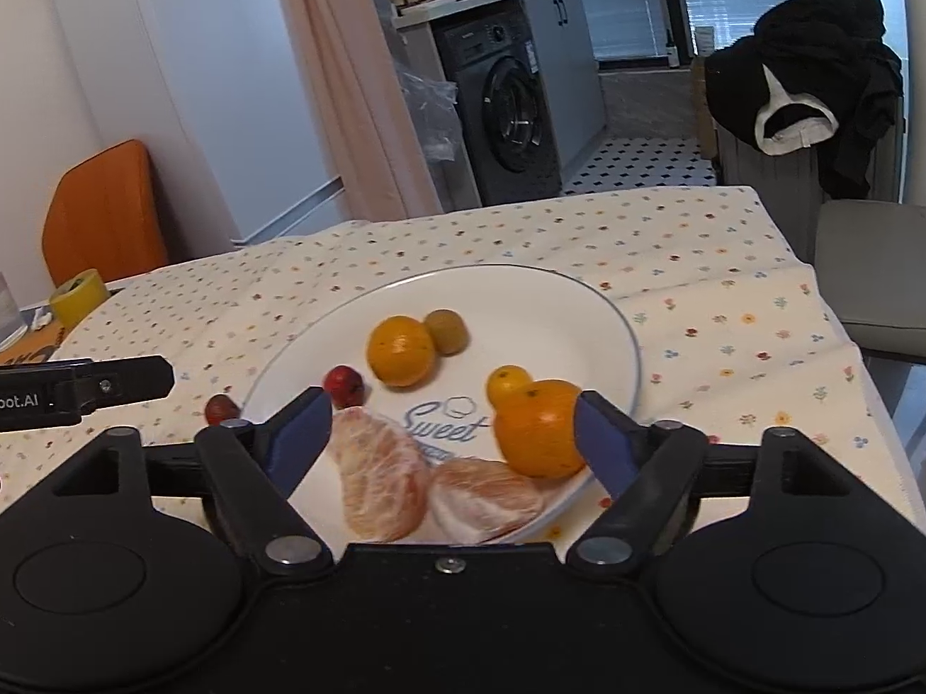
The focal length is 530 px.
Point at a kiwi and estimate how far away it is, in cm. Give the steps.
Pixel: (446, 332)
Edges: (438, 309), (458, 353)
Size in the image = √((458 − 438)² + (353 − 309)²) = 48 px
True size ≈ 2.9 cm
Distance = focal length × true size / size in the image = 530 × 2.9 / 48 = 32.0 cm
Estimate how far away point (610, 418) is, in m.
0.106
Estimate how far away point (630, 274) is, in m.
0.350
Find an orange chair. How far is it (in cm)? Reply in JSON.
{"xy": [106, 215], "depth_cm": 108.7}
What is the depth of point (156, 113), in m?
0.997
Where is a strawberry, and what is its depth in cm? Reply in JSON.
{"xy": [345, 385], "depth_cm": 29.2}
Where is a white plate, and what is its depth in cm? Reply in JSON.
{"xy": [549, 311], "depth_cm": 29.8}
